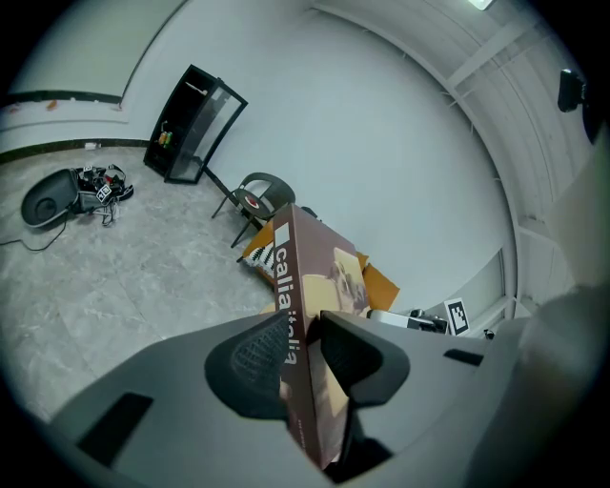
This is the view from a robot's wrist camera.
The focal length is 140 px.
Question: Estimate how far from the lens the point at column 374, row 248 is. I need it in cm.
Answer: 150.3

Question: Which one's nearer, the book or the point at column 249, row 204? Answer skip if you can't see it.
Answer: book

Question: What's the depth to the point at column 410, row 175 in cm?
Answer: 117.4

